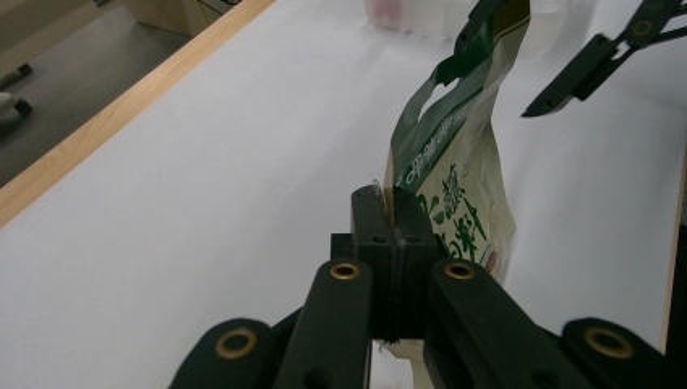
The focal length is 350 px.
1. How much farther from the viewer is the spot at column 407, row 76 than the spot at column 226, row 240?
8.5 centimetres
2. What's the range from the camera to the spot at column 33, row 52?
110.4 centimetres
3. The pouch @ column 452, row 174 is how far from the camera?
15.3 centimetres
